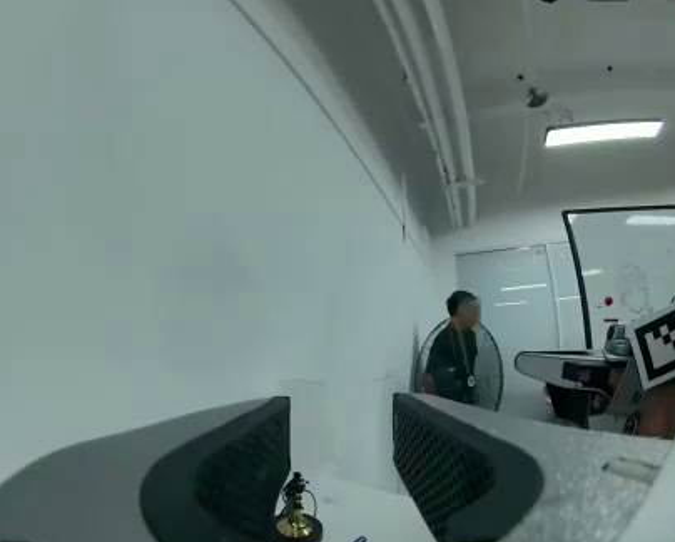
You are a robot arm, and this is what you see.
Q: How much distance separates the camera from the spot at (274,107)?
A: About 738 millimetres from the camera.
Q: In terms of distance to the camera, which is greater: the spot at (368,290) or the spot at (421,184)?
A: That's the spot at (421,184).
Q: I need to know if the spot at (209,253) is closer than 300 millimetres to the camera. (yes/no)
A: no
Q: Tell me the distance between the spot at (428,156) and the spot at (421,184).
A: Just about 407 millimetres.
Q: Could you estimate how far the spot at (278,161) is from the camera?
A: I'd say 736 millimetres.
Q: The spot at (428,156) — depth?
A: The depth is 2983 millimetres.
